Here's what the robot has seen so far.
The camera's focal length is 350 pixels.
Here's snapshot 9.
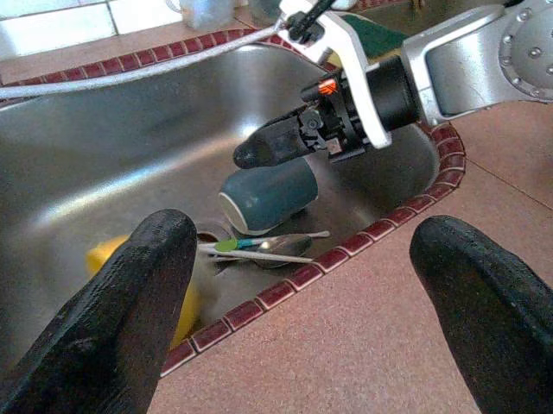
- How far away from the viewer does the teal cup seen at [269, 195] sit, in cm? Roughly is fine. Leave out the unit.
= 37
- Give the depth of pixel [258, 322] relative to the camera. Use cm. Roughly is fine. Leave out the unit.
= 17
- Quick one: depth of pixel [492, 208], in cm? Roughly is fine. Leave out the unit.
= 22
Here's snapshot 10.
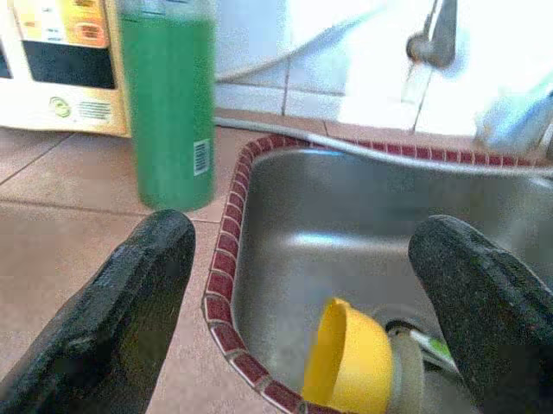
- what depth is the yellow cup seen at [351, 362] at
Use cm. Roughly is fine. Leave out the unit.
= 24
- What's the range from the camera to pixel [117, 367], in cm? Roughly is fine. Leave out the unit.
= 6
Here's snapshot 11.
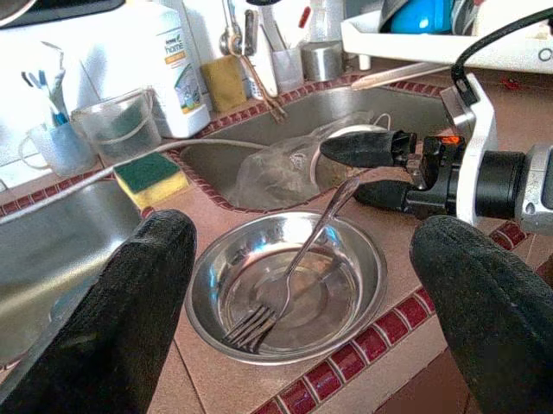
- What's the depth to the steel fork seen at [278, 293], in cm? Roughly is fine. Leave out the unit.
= 27
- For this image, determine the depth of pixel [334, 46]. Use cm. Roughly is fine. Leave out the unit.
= 69
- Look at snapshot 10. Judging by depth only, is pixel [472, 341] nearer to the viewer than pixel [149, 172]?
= yes
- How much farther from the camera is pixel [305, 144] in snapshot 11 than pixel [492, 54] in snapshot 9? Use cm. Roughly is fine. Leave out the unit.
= 49
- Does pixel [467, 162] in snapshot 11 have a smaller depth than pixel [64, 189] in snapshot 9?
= yes
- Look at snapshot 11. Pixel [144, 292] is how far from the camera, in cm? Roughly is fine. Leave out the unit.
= 7
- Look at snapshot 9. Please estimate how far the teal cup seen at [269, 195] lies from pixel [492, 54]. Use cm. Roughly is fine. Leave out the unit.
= 23
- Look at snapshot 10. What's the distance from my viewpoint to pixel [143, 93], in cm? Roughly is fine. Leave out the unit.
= 21
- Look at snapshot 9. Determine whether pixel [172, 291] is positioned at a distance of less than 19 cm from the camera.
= yes
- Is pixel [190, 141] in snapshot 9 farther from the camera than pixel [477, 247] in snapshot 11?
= yes
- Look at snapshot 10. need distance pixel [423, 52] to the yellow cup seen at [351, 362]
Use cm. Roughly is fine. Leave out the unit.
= 35
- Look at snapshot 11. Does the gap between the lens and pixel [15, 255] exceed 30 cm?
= yes
